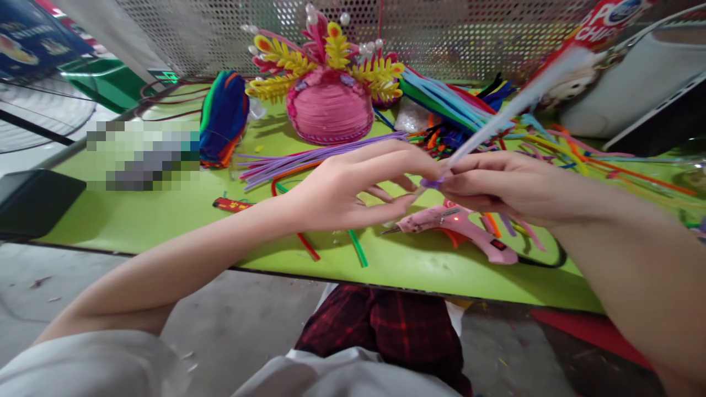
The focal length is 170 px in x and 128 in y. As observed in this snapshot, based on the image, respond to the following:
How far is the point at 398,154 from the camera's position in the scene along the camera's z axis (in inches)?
4.08

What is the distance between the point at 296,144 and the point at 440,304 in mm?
487

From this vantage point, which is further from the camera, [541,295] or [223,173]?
[223,173]

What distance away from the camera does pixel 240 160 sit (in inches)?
12.72

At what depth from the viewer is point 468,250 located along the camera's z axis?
0.21 meters

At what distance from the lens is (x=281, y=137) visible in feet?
1.17

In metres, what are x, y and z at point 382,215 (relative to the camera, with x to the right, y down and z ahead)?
(0.020, 0.016, 0.132)

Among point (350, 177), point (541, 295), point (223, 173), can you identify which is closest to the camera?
point (350, 177)

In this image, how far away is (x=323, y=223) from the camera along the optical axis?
0.438ft

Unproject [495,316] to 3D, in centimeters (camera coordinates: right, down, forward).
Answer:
(67.1, 74.5, 83.5)

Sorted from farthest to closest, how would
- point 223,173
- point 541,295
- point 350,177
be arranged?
1. point 223,173
2. point 541,295
3. point 350,177

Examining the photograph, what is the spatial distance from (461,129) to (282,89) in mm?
326

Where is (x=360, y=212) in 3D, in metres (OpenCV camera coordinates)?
(0.003, 0.013, 0.128)

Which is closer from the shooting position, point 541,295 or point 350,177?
point 350,177

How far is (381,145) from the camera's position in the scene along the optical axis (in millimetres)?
123

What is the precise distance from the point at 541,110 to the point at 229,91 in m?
0.62

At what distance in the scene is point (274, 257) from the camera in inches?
8.46

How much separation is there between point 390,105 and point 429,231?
386 millimetres

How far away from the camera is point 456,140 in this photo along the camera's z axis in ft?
0.90

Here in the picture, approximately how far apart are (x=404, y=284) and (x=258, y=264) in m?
0.17

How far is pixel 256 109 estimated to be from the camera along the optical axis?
404mm

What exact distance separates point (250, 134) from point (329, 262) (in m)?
0.38
